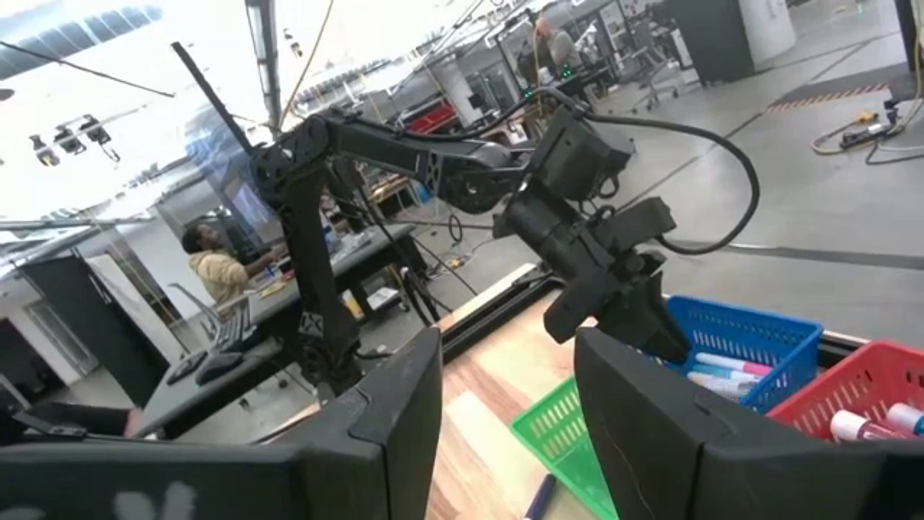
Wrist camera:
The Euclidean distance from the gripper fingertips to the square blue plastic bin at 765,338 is 39 cm.
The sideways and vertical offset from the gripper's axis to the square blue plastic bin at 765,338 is 25 cm right and 15 cm down.
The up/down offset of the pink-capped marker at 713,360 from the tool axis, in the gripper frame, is 19 cm down.
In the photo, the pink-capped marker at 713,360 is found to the right of the gripper.
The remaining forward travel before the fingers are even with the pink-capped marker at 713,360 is 29 cm.
